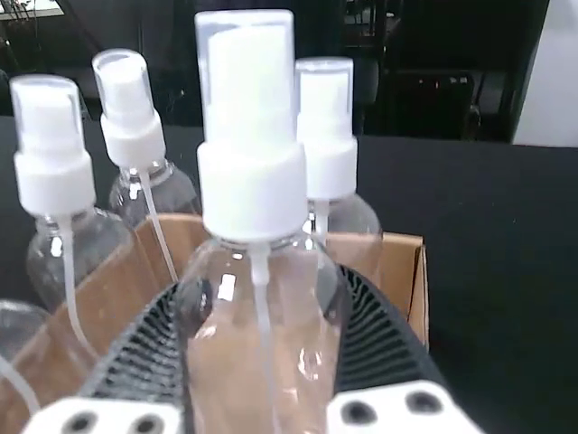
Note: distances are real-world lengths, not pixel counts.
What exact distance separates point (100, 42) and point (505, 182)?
58.6 centimetres

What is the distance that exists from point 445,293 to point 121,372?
0.617ft

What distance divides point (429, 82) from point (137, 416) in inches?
68.12

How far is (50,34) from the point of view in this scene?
1.72 m

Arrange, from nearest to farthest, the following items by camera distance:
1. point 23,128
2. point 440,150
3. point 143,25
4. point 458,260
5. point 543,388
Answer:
point 23,128 < point 543,388 < point 458,260 < point 440,150 < point 143,25

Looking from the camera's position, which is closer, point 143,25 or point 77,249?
point 77,249

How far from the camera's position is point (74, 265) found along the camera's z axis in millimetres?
146

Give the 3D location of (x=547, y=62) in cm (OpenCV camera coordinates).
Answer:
(97.7, -55.1, 152.3)

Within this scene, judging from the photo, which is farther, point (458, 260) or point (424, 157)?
point (424, 157)

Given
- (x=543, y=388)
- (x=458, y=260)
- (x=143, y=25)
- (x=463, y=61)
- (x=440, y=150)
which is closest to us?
(x=543, y=388)

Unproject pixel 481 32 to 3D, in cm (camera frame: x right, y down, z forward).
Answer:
(72.0, -65.5, 150.4)

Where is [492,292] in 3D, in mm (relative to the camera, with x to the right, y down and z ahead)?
(114, 44, 226)

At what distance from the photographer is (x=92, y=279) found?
153 mm

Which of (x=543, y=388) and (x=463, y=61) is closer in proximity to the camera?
(x=543, y=388)

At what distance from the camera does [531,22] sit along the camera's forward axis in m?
1.47

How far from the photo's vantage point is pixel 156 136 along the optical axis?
0.16 metres

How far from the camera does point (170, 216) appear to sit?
17.2 centimetres

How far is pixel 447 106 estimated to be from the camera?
165.1 cm

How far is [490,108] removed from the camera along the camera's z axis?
66.83 inches

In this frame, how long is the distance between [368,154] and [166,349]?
29.6cm

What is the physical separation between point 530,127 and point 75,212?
1908 millimetres

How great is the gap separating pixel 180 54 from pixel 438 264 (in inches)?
18.72

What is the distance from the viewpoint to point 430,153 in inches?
13.88
